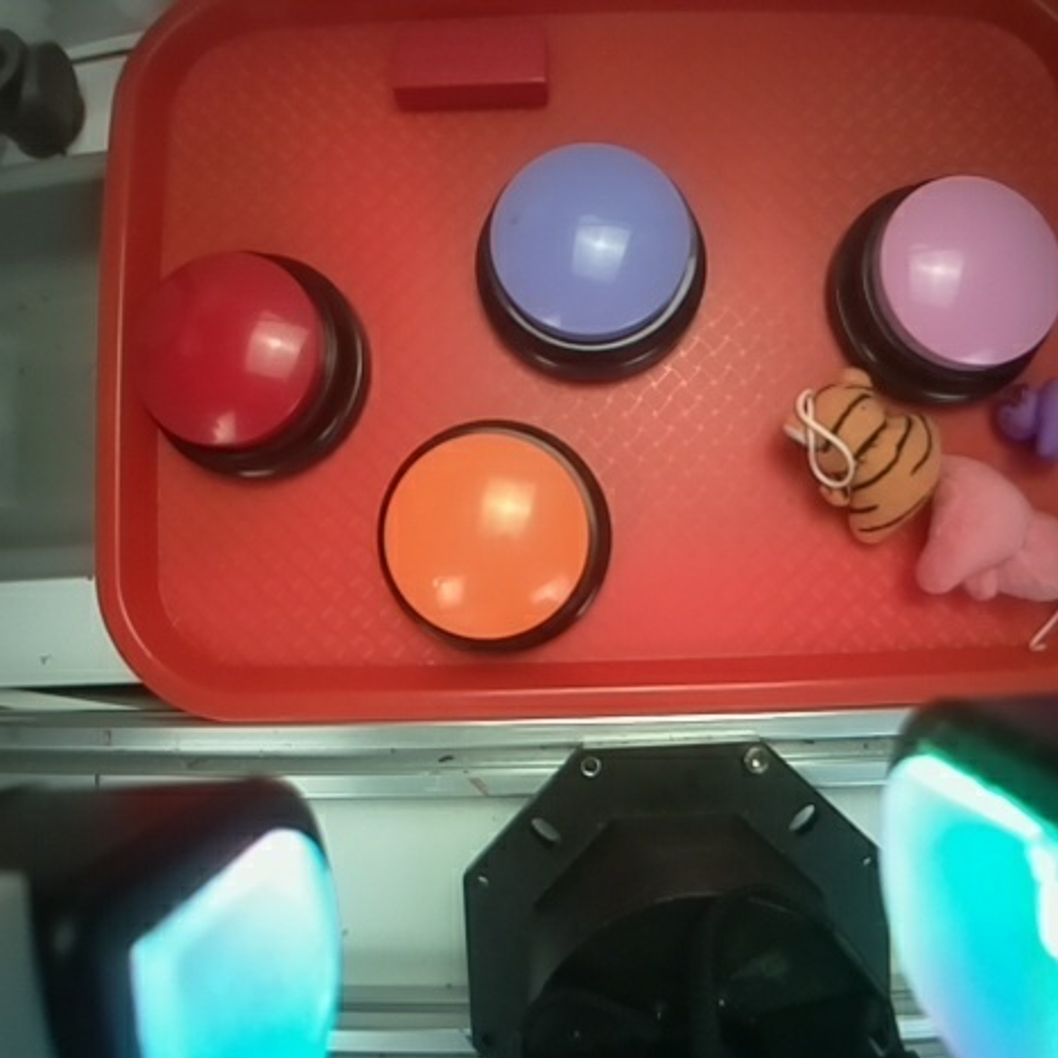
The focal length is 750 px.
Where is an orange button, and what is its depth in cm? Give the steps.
Pixel: (489, 536)
Edges: (380, 535), (609, 535)
Span in pixels = 609 - 380 = 229 px
Real span ≈ 7.9 cm
Distance = focal length × real span / span in pixels = 750 × 7.9 / 229 = 25.9 cm
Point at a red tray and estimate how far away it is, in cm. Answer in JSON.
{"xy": [179, 656], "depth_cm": 27.5}
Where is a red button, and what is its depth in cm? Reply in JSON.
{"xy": [247, 360], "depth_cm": 25.6}
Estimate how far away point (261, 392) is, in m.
0.26
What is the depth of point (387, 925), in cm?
27.9
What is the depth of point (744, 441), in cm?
28.7
